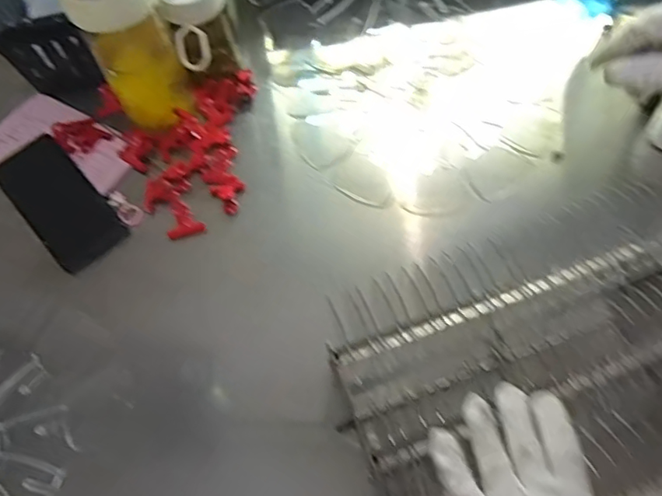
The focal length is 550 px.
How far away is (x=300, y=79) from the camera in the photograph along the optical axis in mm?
683

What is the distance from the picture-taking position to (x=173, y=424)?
0.518 metres

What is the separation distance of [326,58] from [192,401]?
451 mm

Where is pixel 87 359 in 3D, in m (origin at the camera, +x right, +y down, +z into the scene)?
(-0.235, 0.108, 0.539)

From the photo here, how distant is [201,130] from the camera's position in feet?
2.130

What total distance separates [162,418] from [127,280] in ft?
0.497

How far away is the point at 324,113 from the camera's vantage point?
0.670 metres

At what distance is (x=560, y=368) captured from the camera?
1.594 ft

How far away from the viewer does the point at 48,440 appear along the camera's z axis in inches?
19.67

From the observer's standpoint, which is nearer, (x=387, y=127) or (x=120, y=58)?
(x=120, y=58)

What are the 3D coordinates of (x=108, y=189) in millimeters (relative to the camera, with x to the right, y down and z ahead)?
(-250, -66, 624)

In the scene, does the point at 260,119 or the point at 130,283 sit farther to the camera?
the point at 260,119

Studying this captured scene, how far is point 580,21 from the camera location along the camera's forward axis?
0.701 m

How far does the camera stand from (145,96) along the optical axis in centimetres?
61.8

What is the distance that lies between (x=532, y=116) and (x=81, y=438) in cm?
58.1

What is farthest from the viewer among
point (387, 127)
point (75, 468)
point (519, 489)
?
point (387, 127)

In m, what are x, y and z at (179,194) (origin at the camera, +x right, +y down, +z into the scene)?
(-0.170, -0.060, 0.621)

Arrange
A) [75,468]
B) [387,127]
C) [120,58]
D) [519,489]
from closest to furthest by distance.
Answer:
[519,489]
[75,468]
[120,58]
[387,127]

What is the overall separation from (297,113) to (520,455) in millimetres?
474

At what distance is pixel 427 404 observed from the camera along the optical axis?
0.483 meters

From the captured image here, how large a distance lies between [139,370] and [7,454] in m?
0.128

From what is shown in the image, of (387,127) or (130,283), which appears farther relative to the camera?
(387,127)

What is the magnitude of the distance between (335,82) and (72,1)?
0.298 meters
